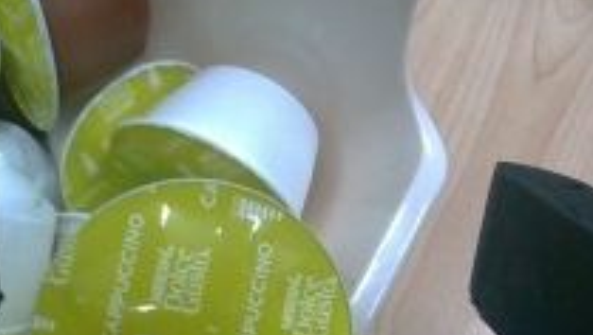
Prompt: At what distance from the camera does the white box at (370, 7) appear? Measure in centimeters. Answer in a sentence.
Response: From the viewpoint of this photo, the white box at (370, 7) is 13.4 centimeters away.

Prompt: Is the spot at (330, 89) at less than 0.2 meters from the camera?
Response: Yes

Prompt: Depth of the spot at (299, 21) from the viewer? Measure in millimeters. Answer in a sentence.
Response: From the lens, the spot at (299, 21) is about 144 millimeters away.

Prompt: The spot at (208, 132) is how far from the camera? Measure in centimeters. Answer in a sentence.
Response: Along the camera's viewing axis, the spot at (208, 132) is 13.1 centimeters out.

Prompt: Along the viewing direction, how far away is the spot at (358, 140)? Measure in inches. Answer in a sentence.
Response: The z-distance from the camera to the spot at (358, 140) is 6.2 inches.

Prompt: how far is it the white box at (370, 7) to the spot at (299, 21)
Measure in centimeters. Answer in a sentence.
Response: distance from the white box at (370, 7) to the spot at (299, 21) is roughly 1.7 centimeters

